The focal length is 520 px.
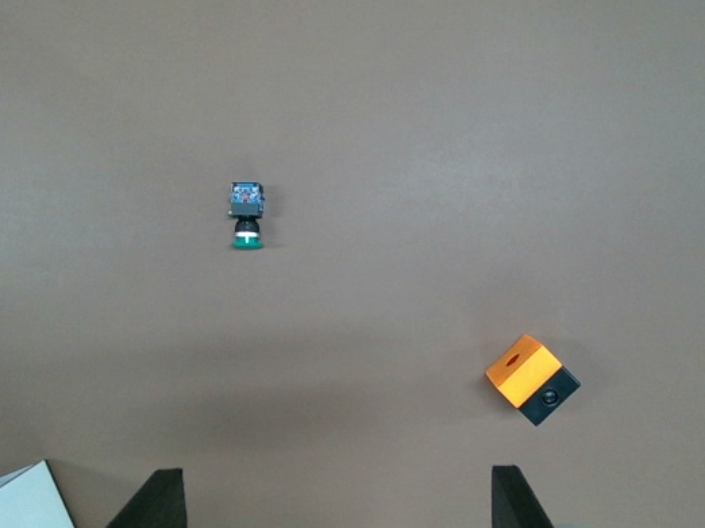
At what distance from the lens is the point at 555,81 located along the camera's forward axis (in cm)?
63.3

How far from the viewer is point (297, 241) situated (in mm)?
660

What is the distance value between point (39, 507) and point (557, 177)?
760 millimetres

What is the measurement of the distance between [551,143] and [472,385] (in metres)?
0.317

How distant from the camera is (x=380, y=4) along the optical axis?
0.641 m

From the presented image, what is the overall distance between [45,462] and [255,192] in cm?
45.5

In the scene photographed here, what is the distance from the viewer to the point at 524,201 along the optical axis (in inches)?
25.25

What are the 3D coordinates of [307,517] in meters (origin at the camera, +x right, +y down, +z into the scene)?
(-0.060, 0.335, 0.676)

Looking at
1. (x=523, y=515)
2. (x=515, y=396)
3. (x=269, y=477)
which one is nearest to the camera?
(x=523, y=515)

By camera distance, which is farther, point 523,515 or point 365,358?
point 365,358

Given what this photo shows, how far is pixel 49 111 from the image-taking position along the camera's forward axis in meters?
0.670

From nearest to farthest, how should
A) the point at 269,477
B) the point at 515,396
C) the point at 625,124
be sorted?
the point at 515,396 < the point at 625,124 < the point at 269,477

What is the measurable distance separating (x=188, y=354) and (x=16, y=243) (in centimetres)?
25.9

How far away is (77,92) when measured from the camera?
0.667 meters

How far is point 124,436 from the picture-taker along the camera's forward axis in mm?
683

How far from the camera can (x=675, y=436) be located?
0.643m

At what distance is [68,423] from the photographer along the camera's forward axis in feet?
2.251

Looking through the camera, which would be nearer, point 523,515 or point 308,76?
point 523,515

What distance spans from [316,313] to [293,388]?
0.101m

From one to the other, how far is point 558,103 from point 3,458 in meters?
0.847

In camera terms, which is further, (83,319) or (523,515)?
(83,319)

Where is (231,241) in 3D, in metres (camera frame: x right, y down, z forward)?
(-0.151, -0.028, 0.664)

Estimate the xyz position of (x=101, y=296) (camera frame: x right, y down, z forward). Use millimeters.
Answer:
(-320, 42, 676)
